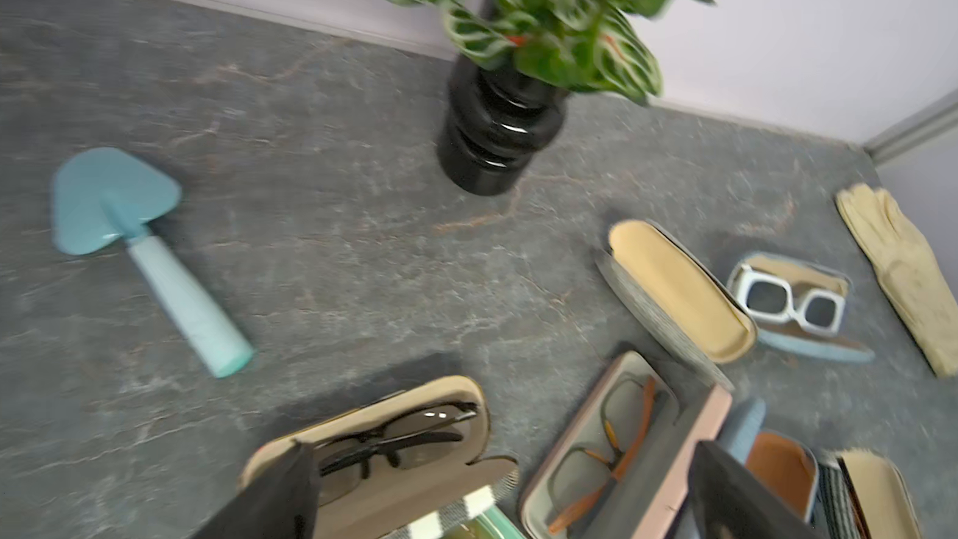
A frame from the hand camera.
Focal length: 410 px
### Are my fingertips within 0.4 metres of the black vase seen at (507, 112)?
Yes.

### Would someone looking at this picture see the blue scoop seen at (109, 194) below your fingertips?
No.

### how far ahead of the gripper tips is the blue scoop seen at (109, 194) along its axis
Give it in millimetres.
Roughly 204 millimetres.

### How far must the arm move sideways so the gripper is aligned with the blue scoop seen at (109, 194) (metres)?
Left: 0.267 metres.

